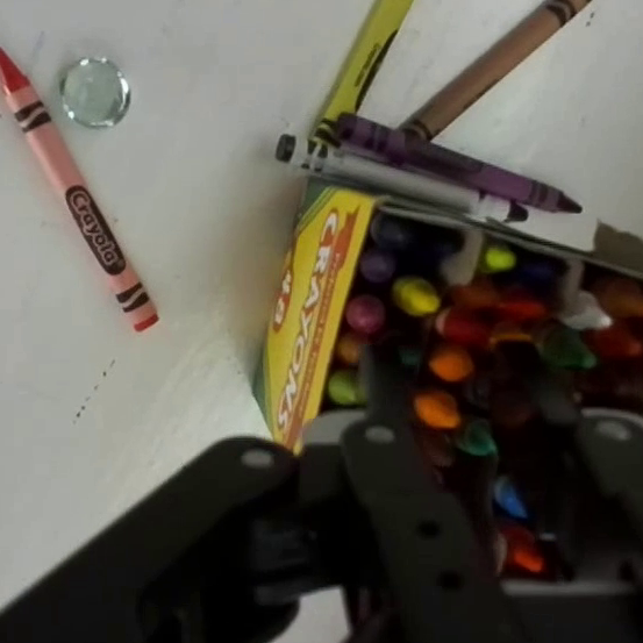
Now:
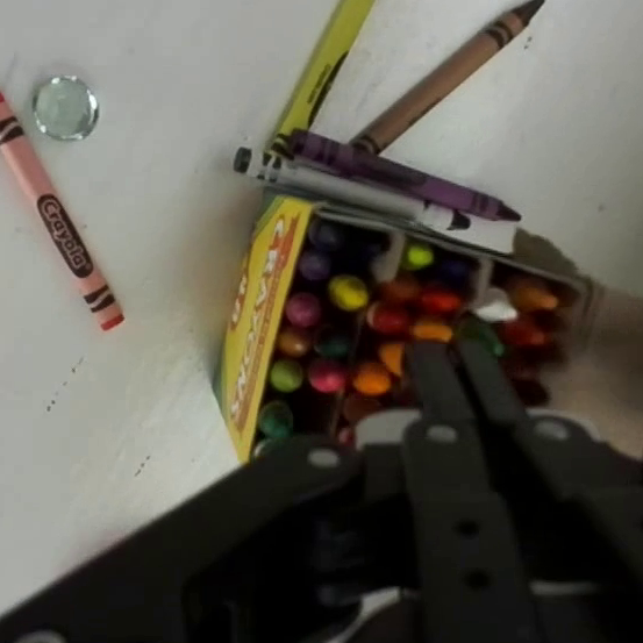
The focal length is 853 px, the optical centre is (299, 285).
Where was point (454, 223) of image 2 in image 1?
[510, 215]
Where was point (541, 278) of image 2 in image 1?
[637, 281]
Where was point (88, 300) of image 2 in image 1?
[121, 299]
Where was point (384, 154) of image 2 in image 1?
[436, 140]
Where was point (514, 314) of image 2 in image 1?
[607, 322]
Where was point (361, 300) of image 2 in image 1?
[431, 305]
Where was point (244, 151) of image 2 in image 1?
[288, 139]
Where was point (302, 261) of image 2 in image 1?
[364, 260]
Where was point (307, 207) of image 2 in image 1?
[368, 201]
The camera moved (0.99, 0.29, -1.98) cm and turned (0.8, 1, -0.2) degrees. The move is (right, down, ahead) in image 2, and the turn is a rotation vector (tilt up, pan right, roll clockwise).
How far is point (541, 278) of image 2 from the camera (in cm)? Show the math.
In image 1: (637, 281)
Lens distortion: small
With the camera's turn undone = (637, 281) rotated by (-0.8, -1, 0.2) degrees = (620, 294)
Shift in x = 620 - 541 = 79 px
Pixels from centre = 620 - 299 = 321 px
Depth = (focal length * move right - pixels from centre * move ahead) / shift = (853 * 0.99 - 321 * (-1.98)) / 79 = (844.47 - (-635.58)) / 79 = 1480.05 / 79 = 18.7 cm
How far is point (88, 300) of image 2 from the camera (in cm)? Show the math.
In image 1: (121, 299)
Lens distortion: small
With the camera's turn undone = (121, 299) rotated by (-0.8, -1, 0.2) degrees = (105, 310)
Shift in x = 105 - 88 = 17 px
Pixels from centre = 105 - 299 = -194 px
Depth = (focal length * move right - pixels from centre * move ahead) / shift = (853 * 0.99 - (-194) * (-1.98)) / 17 = (844.47 - 384.12) / 17 = 460.35 / 17 = 27.1 cm
